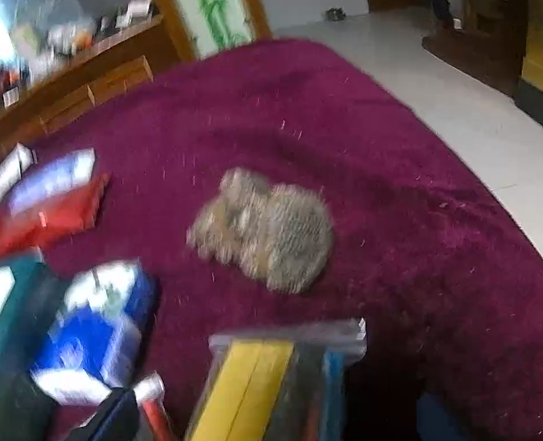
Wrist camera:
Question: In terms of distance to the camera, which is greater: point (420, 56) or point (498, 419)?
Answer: point (420, 56)

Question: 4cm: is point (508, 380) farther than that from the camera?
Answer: yep

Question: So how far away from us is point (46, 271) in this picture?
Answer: 17.0cm

